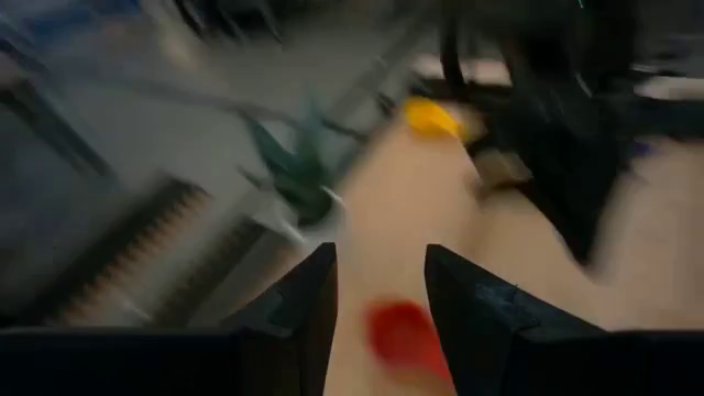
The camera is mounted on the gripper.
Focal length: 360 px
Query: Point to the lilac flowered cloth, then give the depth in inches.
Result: I'd need a view that shows the lilac flowered cloth, and this one doesn't.
